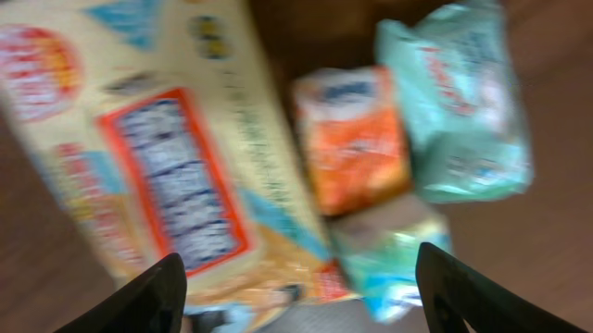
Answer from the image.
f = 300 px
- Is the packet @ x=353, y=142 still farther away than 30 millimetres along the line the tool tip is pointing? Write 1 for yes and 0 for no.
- 1
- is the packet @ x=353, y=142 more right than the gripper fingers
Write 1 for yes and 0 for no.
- 1
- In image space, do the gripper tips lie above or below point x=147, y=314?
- above
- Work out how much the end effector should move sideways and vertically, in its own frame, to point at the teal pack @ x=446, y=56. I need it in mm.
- 78 millimetres right, 58 millimetres up
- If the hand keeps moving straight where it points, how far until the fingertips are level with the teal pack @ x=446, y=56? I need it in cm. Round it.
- 9 centimetres
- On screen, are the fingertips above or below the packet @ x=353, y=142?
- below
